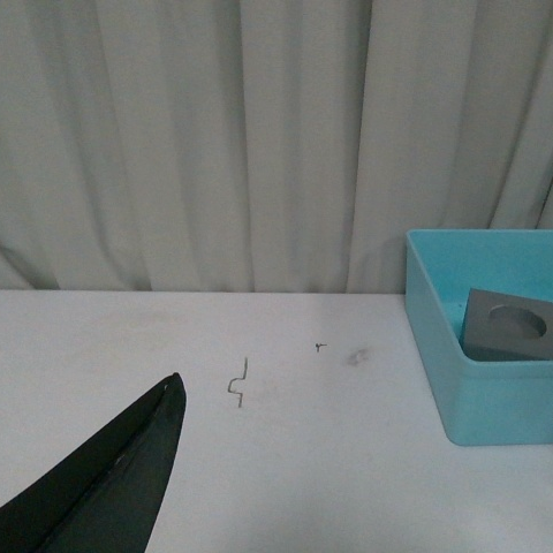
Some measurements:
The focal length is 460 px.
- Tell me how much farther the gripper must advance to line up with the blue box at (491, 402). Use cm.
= 19.2
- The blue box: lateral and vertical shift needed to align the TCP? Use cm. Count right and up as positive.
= [12.8, -19.7]
